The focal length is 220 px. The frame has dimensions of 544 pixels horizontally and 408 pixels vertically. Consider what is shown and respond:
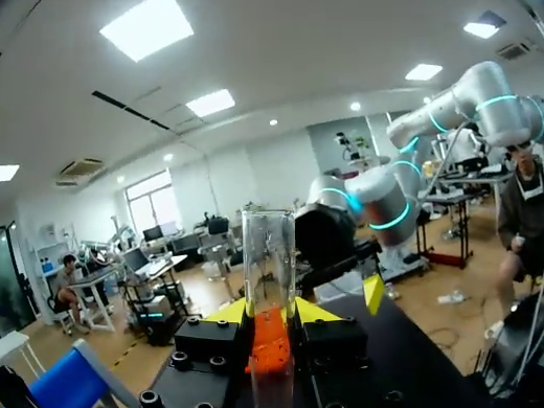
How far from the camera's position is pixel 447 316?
1086 mm

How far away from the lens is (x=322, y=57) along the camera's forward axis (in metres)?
2.330

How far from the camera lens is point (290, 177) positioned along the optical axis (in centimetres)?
513.3

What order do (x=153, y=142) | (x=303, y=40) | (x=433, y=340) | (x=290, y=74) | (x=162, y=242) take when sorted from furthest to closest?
(x=162, y=242) → (x=153, y=142) → (x=290, y=74) → (x=303, y=40) → (x=433, y=340)

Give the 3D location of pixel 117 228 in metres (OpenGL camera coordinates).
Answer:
(-2.104, -0.305, -2.494)

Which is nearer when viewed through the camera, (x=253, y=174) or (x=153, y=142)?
(x=153, y=142)

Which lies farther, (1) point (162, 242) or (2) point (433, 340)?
(1) point (162, 242)

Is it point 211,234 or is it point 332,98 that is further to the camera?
point 332,98

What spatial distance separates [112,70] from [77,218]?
3.904 meters

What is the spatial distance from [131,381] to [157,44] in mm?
2803

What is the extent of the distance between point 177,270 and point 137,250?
9.199 feet

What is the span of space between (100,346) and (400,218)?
3.039 meters

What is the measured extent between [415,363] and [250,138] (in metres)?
5.169

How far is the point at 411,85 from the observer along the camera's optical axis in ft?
11.334

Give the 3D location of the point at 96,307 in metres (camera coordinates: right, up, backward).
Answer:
(-2.904, -1.652, -2.519)

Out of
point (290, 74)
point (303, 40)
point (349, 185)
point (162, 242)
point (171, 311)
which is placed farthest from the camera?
point (162, 242)

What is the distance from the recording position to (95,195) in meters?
4.299

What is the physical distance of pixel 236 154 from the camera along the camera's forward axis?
5042mm

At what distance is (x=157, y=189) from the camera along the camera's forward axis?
4.981 m

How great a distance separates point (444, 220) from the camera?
307.5 centimetres

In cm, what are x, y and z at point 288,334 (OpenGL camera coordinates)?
(0.7, -5.7, -8.5)

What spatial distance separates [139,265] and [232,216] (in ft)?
10.680

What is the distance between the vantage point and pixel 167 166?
16.177ft
